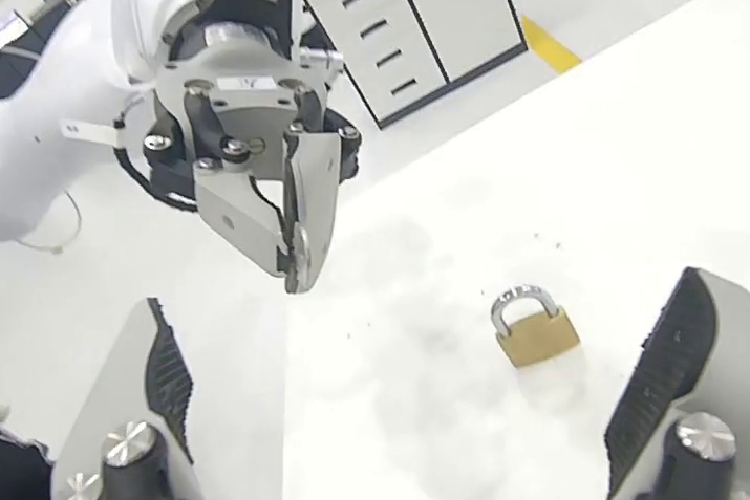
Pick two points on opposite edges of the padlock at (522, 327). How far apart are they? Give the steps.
True span ≈ 4.3 cm
Edges: (497, 340), (562, 308)
Span in the image = √((562 - 497)² + (340 - 308)²) = 72 px
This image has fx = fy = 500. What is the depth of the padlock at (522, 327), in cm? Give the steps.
Depth = focal length × true span / span in the image = 500 × 4.3 / 72 = 29.9 cm
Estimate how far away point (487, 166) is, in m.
0.488
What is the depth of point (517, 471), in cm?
28.0
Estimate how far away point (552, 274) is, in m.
0.360
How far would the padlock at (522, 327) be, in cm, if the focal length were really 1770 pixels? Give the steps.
Depth = focal length × true span / span in the image = 1770 × 4.3 / 72 = 105.7 cm
